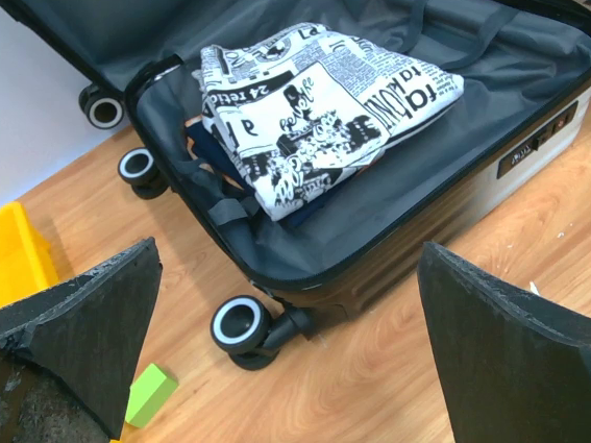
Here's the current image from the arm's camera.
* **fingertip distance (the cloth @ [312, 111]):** 34.7 centimeters.
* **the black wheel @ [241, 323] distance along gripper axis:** 8.7 centimeters.
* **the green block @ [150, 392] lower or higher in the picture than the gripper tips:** Lower.
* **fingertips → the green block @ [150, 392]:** 33.5 centimeters.
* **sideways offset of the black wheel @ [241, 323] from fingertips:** Left: 4.6 centimeters.
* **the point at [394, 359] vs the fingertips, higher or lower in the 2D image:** Lower.
